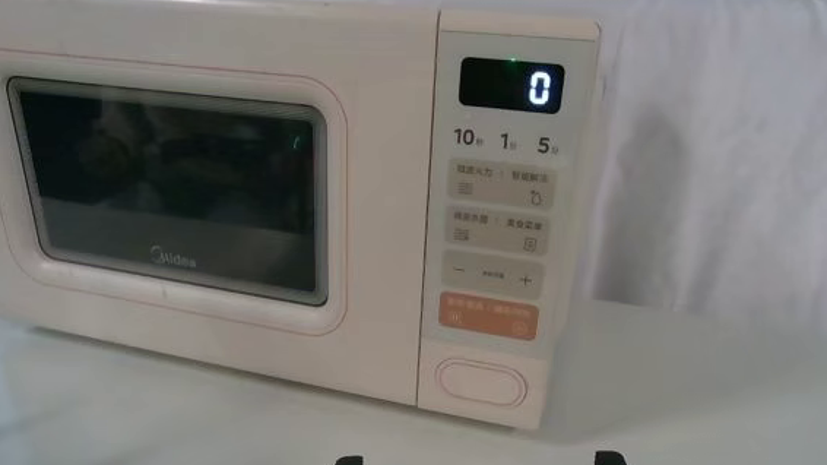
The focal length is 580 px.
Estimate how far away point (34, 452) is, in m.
0.330
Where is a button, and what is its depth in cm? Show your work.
Pixel: (481, 383)
Opposite edges: (436, 374), (526, 391)
Size in the image = √((526 - 436)² + (391 - 374)²) = 92 px
Real size ≈ 5.7 cm
Distance from the camera = focal length · real size / size in the image = 580 · 5.7 / 92 = 35.9 cm
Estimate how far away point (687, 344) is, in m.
0.515
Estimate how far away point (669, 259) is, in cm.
64.7
